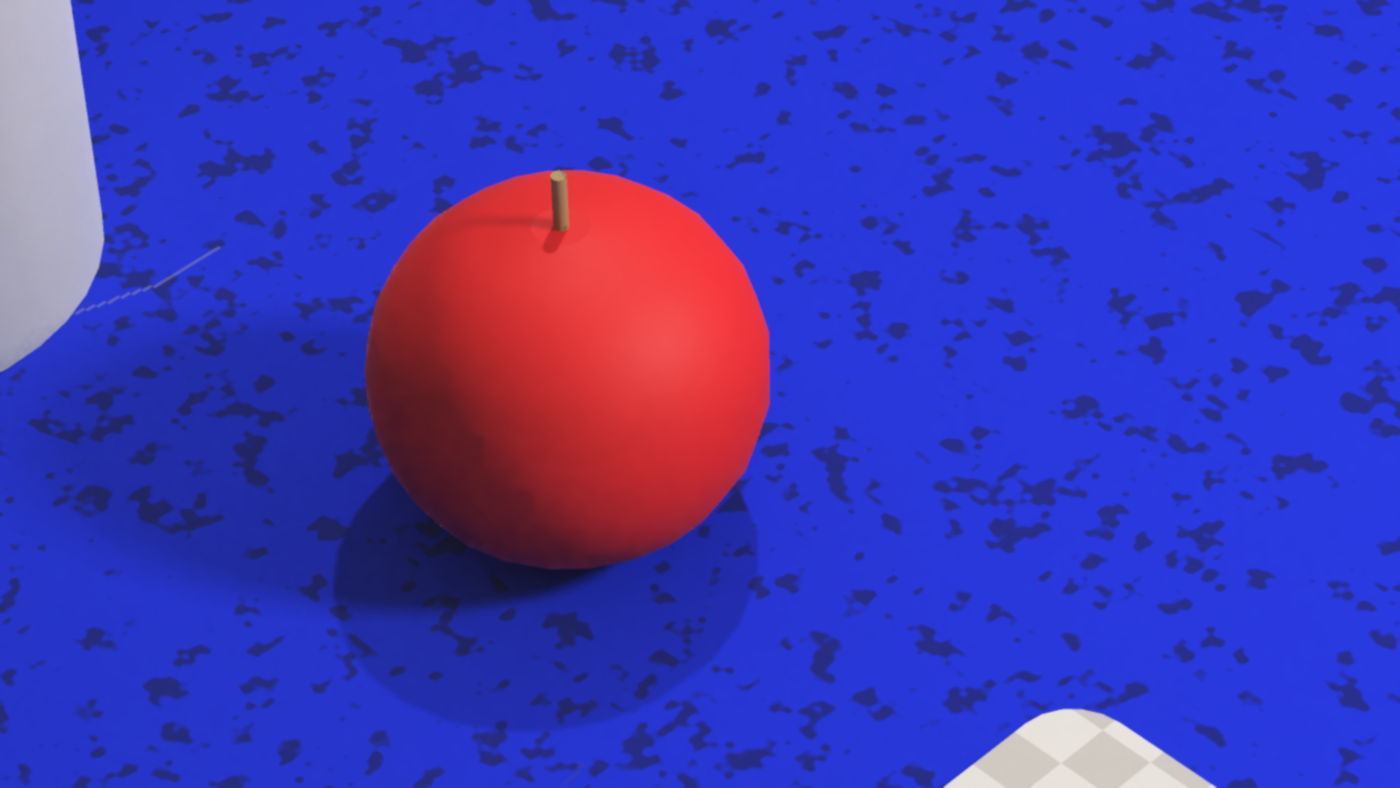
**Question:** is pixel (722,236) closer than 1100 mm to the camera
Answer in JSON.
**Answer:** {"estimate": true}

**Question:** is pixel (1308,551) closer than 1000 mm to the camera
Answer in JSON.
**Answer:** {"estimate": true}

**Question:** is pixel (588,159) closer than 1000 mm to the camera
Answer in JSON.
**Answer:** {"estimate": true}

